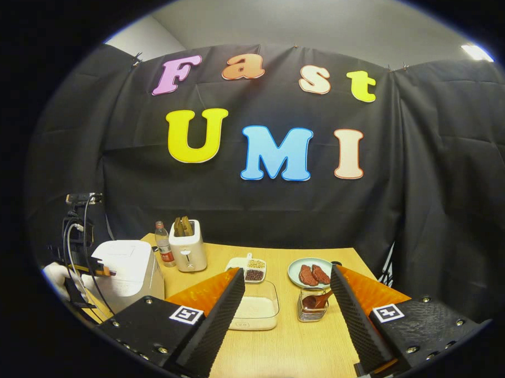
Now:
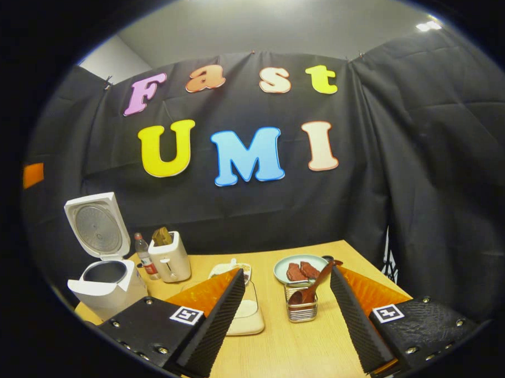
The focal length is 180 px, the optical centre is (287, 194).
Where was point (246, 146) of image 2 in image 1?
[277, 144]
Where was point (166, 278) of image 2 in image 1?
[182, 266]
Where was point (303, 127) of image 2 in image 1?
[336, 133]
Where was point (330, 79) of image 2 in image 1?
[369, 87]
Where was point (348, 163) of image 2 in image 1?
[372, 175]
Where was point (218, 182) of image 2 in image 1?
[243, 175]
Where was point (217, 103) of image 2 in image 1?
[253, 95]
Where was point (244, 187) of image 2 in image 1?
[269, 184]
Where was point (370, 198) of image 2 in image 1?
[385, 212]
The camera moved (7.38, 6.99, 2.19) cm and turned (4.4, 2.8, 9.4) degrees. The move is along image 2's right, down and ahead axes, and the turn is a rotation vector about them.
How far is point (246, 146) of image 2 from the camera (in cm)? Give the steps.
Same point in image 1: (277, 144)
Lens distortion: too large to triangulate
Depth: about 82.5 cm
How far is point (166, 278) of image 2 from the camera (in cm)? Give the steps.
Same point in image 1: (182, 266)
Lens distortion: too large to triangulate
Depth: about 45.2 cm
